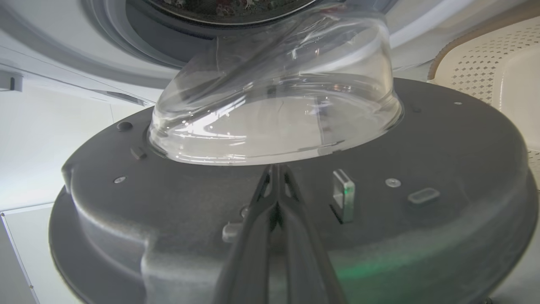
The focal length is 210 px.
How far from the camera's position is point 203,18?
280 mm

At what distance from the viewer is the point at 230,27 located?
0.301m
